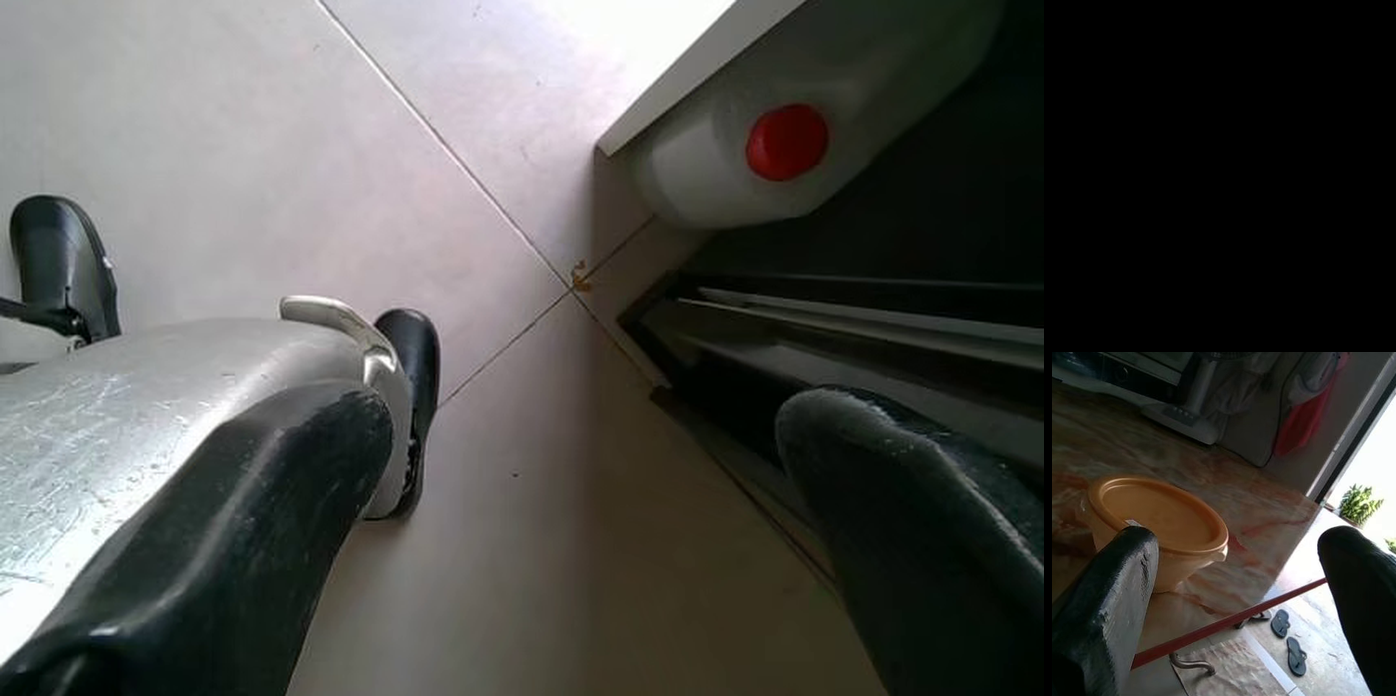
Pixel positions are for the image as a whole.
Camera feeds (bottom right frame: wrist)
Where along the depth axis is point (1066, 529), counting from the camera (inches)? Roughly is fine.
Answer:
11 inches
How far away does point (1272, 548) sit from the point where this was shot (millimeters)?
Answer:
441 millimeters
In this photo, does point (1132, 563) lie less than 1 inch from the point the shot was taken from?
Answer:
no
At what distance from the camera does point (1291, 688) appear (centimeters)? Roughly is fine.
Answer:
117 centimeters
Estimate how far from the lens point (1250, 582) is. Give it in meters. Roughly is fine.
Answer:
0.33 meters
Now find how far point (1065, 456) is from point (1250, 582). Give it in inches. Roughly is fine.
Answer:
12 inches
